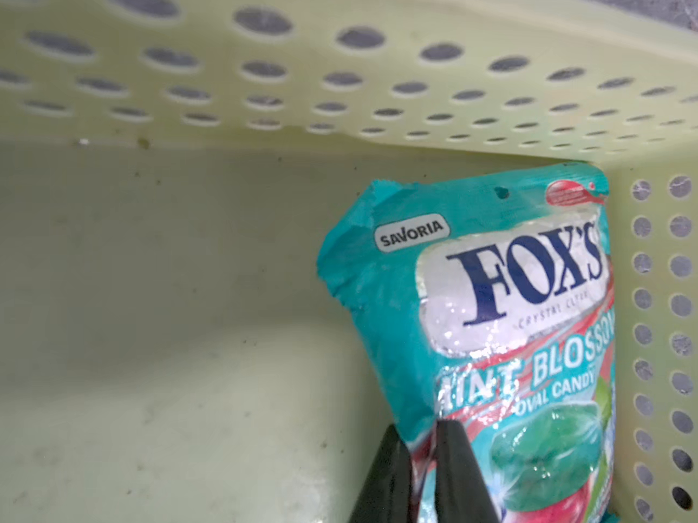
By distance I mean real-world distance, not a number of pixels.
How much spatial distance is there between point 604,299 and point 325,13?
0.12 metres

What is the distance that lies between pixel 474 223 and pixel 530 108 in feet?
0.11

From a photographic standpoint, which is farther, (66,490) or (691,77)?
(66,490)

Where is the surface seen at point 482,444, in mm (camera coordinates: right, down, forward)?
(38, 49, 101)

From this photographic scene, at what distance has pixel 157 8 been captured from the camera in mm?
56

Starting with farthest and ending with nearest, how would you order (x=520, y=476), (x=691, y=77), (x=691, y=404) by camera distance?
(x=691, y=404), (x=520, y=476), (x=691, y=77)

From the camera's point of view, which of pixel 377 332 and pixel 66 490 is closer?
pixel 377 332

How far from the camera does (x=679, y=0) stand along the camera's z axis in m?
0.16

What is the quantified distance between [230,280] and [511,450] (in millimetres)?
99

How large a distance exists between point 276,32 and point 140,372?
99mm

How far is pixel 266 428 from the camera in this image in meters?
0.13

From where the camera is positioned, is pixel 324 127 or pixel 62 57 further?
pixel 324 127

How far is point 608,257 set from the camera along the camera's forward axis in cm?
12.4

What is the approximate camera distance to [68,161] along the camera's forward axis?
11.2cm

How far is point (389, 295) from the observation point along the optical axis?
9.6cm

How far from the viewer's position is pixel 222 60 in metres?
0.07

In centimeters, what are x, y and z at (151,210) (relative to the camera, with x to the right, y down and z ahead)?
(-5.5, -1.4, 11.7)

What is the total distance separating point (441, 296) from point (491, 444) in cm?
4.5

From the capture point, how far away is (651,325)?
0.459 ft

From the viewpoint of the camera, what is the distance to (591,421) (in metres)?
0.12

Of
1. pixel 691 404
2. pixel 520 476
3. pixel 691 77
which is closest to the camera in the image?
pixel 691 77

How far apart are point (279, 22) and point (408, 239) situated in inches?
2.26

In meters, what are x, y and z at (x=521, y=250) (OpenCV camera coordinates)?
(0.054, -0.003, 0.105)
